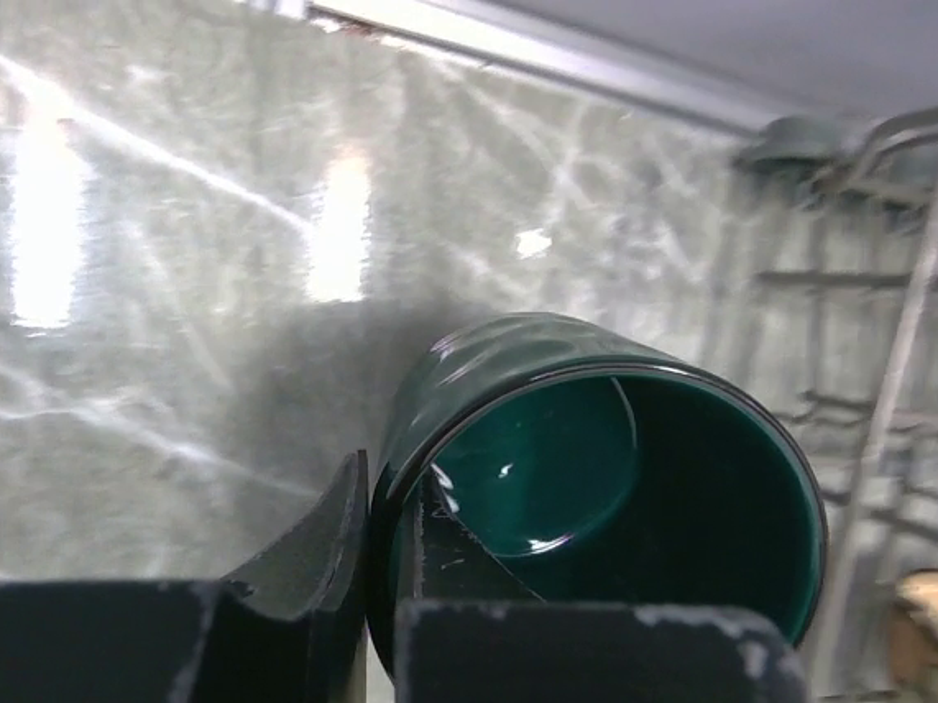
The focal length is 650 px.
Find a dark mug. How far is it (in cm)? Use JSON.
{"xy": [618, 475], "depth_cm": 19.0}
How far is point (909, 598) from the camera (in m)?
0.261
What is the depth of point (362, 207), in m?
0.206
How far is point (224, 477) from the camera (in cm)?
20.8
